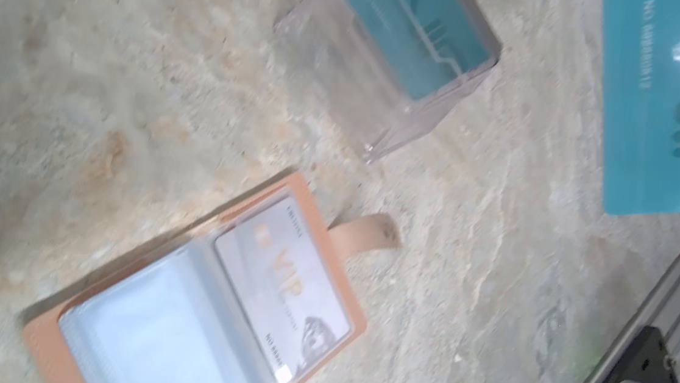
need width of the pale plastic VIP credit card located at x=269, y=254 Around 5.3 centimetres
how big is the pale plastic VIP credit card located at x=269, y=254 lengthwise Around 8.7 centimetres
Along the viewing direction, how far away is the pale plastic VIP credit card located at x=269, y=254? Around 23.1 centimetres
